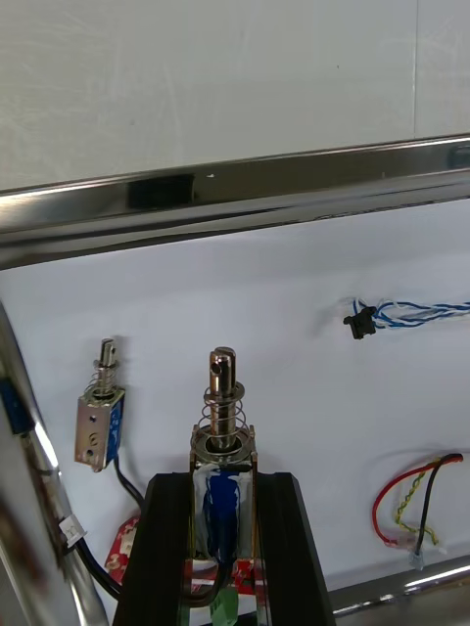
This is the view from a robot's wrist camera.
Question: For this image, determine the depth of the shiny metal tray @ (245, 191). Measure in centimeters. Roughly is fine.
Answer: 12

Question: Estimate the distance from the camera to pixel (384, 581). Measure in centimeters. Roughly is fine.
Answer: 22

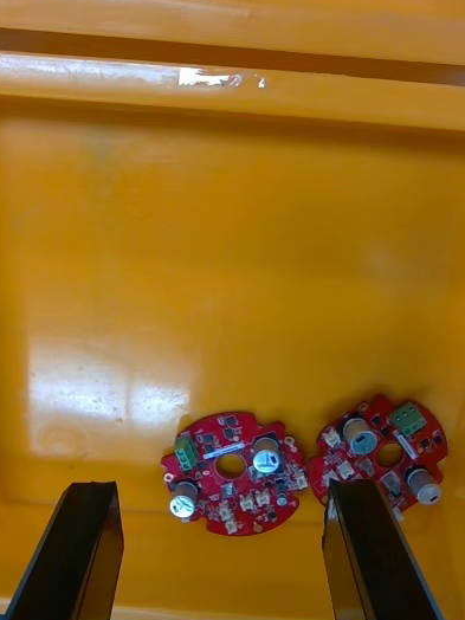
Question: For this image, determine the depth of the boards @ (236, 484). Measure in centimeters. Roughly is fine.
Answer: 31

Question: Estimate the distance from the camera to pixel (47, 206). Measure in centimeters. Roughly is fine.
Answer: 25

